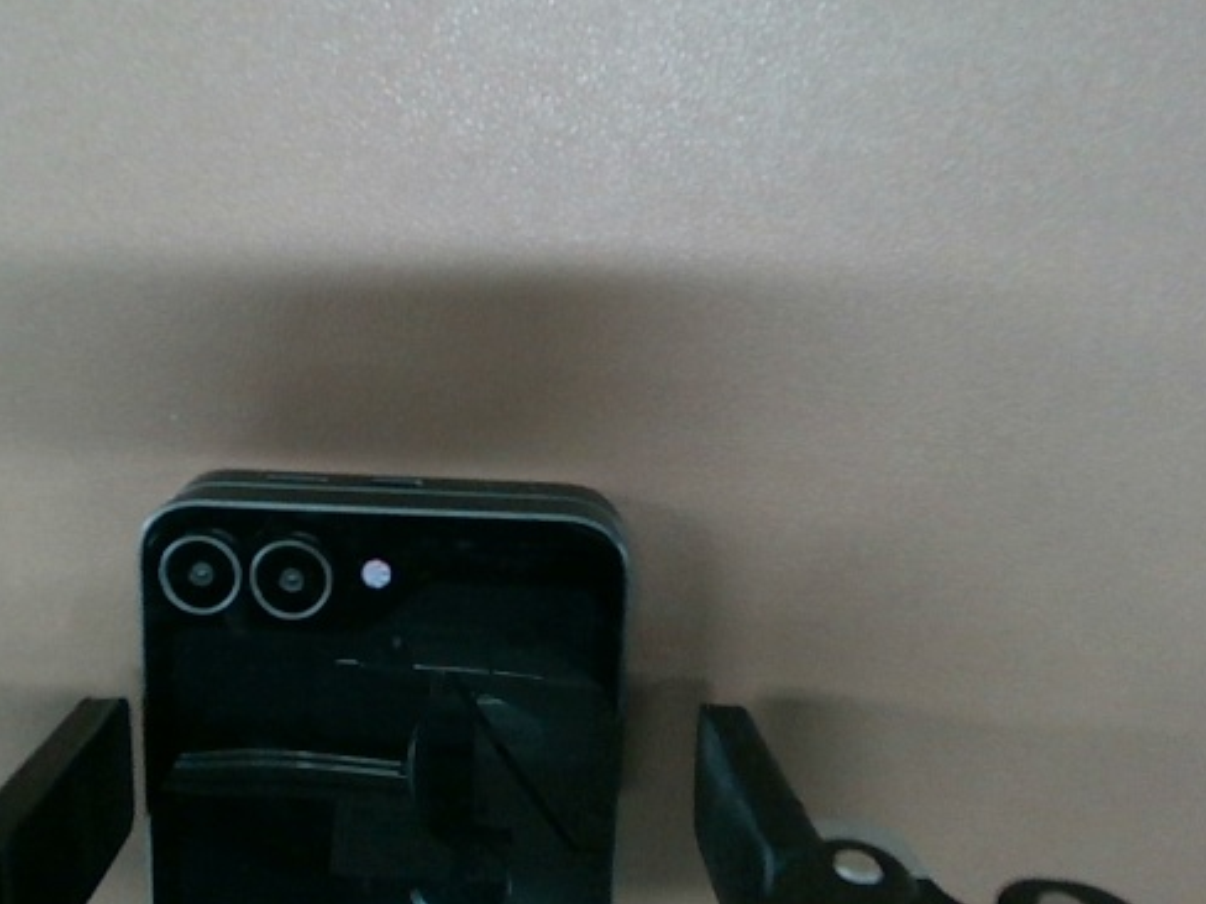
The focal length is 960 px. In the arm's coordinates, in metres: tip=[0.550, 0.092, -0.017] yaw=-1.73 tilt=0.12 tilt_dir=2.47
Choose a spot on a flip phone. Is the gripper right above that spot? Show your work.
Flip phone: pixel (381, 712)
Spot straight below the gripper: (417, 725)
Offset right in the picture ~ -0.002 m
Offset up in the picture ~ 0.017 m
Picture right, in the arm's axes = (cos(yaw), sin(yaw)) = (cos(-1.73), sin(-1.73)) = (-0.159, -0.987)
Picture up, in the arm's axes = (-sin(yaw), cos(yaw)) = (0.987, -0.159)
Move = offset right * picture right + offset up * picture up = -0.002 * (-0.159, -0.987) + 0.017 * (0.987, -0.159) = (0.017, -0.001) m
New position = tip + move = (0.550, 0.092) + (0.017, -0.001) = (0.567, 0.091) m
Distance to move = sqrt(0.017**2 + (-0.001)**2) = 0.017 m
Lined up (within 0.02 m)? 0.017 < 0.02, so yes
